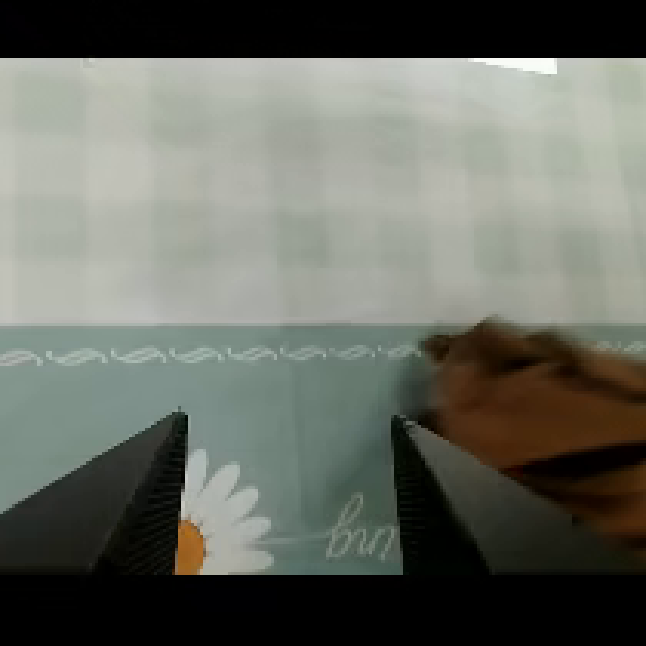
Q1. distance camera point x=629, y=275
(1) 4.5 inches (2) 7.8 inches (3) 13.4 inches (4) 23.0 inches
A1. 4

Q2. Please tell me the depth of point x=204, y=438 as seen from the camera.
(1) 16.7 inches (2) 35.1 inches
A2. 1

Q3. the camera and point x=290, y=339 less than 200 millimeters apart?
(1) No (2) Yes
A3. 1

